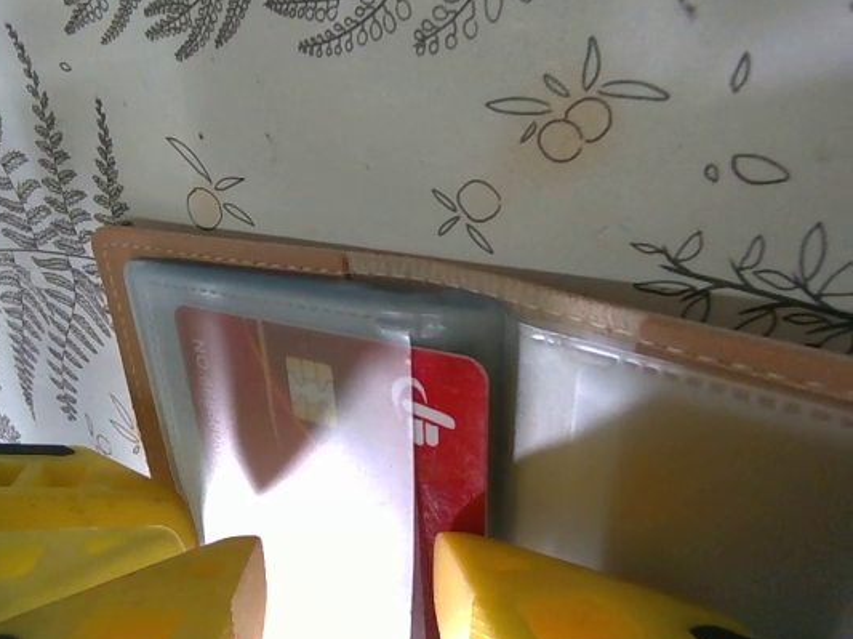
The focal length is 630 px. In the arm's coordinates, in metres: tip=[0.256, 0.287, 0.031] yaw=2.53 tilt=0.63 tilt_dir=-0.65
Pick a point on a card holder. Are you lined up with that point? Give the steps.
Card holder: at (628, 327)
Where the gripper would land if it went straight down: (405, 508)
Gap right in the image ≈ 0.029 m
Gap up in the image ≈ 0.039 m
Image right, in the arm's axes = (cos(yaw), sin(yaw)) = (cos(2.53), sin(2.53)) = (-0.819, 0.574)
Image up, in the arm's axes = (-sin(yaw), cos(yaw)) = (-0.574, -0.819)
Move = gap right * image right + gap up * image up = 0.029 * (-0.819, 0.574) + 0.039 * (-0.574, -0.819) = (-0.046, -0.015) m
Target = tip + move = (0.256, 0.287) + (-0.046, -0.015) = (0.210, 0.272) m
Length of the move = sqrt((-0.046)^2 + (-0.015)^2) = 0.048 m
Lined up (within 0.02 m)? 0.048 >= 0.02, so no
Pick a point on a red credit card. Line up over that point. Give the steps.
Red credit card: at (453, 439)
Where the gripper would land if it went straight down: (405, 508)
Gap right in the image ≈ 0.008 m
Gap up in the image ≈ 0.017 m
Image right, in the arm's axes = (cos(yaw), sin(yaw)) = (cos(2.53), sin(2.53)) = (-0.819, 0.574)
Image up, in the arm's axes = (-sin(yaw), cos(yaw)) = (-0.574, -0.819)
Move = gap right * image right + gap up * image up = 0.008 * (-0.819, 0.574) + 0.017 * (-0.574, -0.819) = (-0.016, -0.009) m
Target = tip + move = (0.256, 0.287) + (-0.016, -0.009) = (0.240, 0.278) m
Length of the move = sqrt((-0.016)^2 + (-0.009)^2) = 0.018 m
Lined up before the move (within 0.02 m)? 0.018 < 0.02, so yes
